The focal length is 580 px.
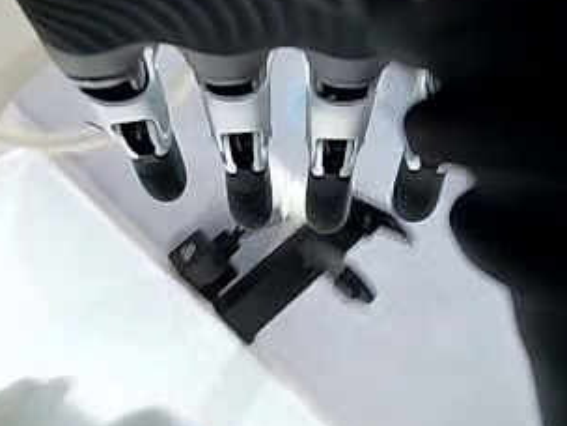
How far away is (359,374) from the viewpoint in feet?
2.258

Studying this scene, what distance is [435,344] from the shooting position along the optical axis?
70.1 centimetres

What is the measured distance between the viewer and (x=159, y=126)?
0.491 feet

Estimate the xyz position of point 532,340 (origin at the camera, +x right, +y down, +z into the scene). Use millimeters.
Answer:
(33, 17, 75)

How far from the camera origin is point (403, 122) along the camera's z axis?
8.3 centimetres

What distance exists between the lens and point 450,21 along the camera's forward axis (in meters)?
0.065

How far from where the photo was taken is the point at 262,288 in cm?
57.0

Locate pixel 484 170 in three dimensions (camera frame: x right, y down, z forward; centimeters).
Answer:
(2.3, -0.5, 6.9)

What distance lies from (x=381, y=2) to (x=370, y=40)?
0.034 ft

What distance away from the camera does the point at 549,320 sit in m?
0.068

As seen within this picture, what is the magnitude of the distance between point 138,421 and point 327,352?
1.826 feet

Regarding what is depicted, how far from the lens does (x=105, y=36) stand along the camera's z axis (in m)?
0.099

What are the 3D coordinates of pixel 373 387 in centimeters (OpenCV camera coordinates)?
(11.3, 21.8, 69.7)

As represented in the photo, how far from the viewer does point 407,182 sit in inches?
7.02
